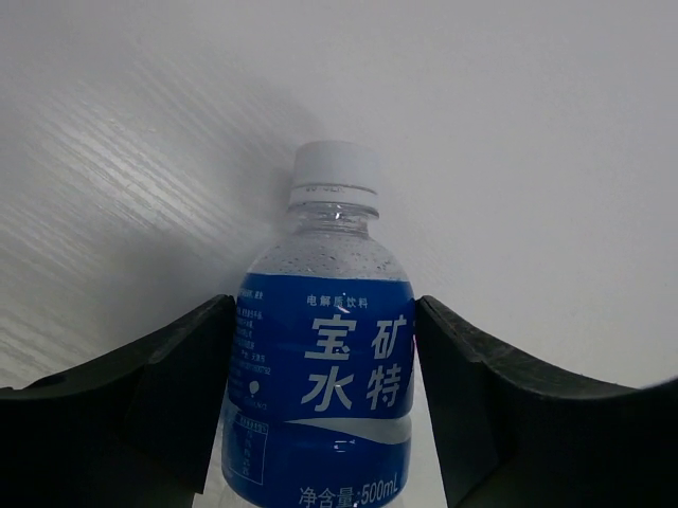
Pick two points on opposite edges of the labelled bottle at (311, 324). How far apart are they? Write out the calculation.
Physical size ≈ 5.2 cm
Endpoints: (238, 321), (413, 330)
Size in pixels = √((413 − 238)² + (330 − 321)²) = 175 px
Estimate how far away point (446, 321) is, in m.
0.12
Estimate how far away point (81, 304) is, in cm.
13.9
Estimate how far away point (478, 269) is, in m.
0.21
